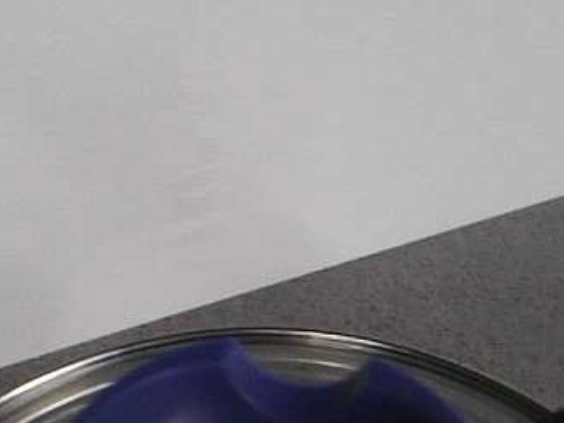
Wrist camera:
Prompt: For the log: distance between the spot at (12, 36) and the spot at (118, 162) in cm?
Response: 7.4

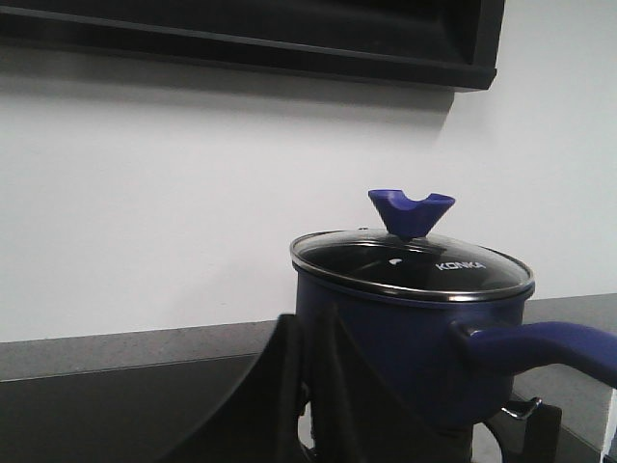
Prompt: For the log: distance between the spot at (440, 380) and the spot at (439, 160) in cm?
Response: 42.5

